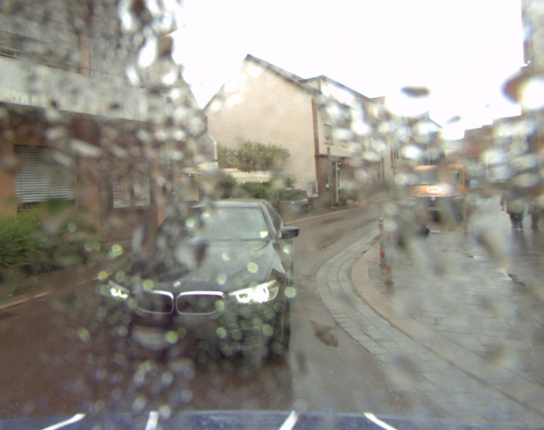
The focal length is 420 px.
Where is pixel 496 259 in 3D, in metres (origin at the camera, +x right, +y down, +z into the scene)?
(4.22, 0.86, 9.99)

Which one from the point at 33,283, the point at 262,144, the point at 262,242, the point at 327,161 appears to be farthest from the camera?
the point at 327,161

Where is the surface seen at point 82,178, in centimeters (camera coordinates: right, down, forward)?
(-563, -108, 1148)

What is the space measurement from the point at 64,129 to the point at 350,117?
26346 millimetres

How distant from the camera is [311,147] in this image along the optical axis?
29.1m

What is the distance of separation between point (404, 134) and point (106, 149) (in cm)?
4267

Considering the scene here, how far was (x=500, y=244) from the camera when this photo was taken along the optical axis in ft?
39.4

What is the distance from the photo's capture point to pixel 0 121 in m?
9.08

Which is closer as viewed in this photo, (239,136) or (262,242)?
(262,242)

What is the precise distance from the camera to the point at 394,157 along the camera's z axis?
4662 centimetres

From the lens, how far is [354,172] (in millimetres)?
35211

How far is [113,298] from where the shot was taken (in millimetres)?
3971

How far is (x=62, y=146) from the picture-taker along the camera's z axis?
10739mm

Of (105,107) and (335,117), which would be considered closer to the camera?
(105,107)

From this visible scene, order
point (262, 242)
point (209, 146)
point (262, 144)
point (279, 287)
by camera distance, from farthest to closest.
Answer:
point (262, 144), point (209, 146), point (262, 242), point (279, 287)

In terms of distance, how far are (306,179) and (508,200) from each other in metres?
15.5

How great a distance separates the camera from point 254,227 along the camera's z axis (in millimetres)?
6097

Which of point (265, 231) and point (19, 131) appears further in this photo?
point (19, 131)

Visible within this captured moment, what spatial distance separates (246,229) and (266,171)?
2173 centimetres

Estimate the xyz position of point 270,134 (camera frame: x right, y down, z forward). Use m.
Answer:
(-0.46, -5.64, 30.22)

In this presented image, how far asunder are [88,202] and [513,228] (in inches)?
504

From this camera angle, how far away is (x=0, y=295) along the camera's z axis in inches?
234

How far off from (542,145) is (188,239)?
16754 mm
